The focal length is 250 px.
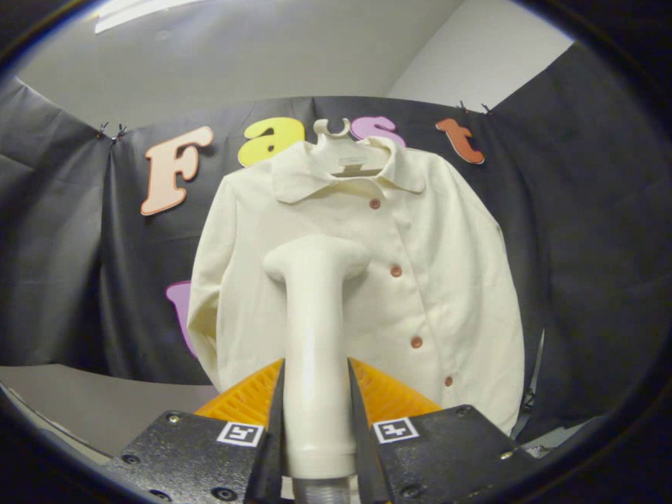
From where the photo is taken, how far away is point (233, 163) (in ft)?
2.25

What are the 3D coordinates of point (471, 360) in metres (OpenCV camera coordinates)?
(0.181, 0.161, 0.267)

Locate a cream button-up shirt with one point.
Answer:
[437,275]

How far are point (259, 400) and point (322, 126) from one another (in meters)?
0.43

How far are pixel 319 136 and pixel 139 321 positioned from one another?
2.343 ft

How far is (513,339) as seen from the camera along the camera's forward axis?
0.907 feet

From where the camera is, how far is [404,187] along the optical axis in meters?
0.34

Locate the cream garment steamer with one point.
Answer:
(314, 328)

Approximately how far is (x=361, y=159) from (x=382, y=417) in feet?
1.19

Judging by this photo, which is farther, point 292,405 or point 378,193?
point 378,193

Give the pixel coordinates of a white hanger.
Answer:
(338, 140)

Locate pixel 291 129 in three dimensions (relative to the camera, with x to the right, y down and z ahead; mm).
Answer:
(-144, -483, 757)

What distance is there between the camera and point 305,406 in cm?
9.1

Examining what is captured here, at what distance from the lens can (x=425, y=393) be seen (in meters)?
0.24

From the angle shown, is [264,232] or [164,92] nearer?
[264,232]

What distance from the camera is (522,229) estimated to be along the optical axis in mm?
765

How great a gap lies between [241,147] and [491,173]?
972 millimetres

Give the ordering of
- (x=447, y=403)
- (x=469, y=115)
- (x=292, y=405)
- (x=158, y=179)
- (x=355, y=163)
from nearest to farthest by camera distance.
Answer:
(x=292, y=405), (x=447, y=403), (x=355, y=163), (x=158, y=179), (x=469, y=115)

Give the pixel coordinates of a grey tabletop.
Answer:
[92, 405]

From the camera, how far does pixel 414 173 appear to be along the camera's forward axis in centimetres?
35.6

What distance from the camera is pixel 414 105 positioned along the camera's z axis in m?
0.94

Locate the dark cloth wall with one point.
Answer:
[591, 275]
